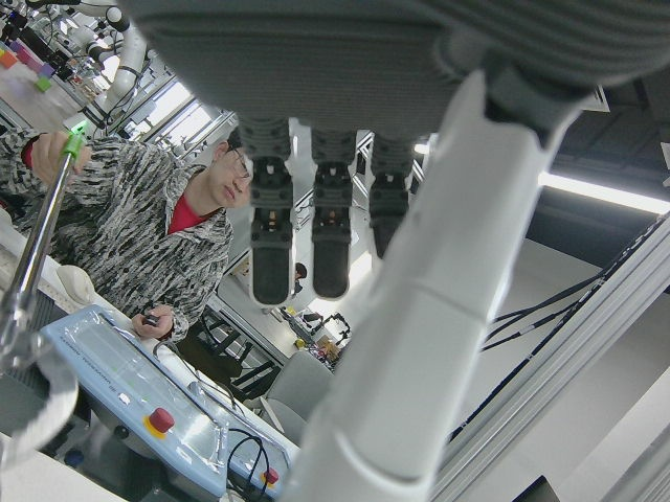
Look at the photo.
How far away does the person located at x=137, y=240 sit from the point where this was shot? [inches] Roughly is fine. 45 inches.
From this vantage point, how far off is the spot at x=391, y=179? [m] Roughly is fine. 0.18 meters.
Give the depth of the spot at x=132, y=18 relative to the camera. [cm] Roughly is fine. 8 centimeters.
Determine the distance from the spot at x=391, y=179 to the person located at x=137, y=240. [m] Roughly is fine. 1.09 meters.
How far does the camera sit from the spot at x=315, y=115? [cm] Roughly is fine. 10 centimeters.
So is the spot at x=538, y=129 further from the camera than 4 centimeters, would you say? Yes.
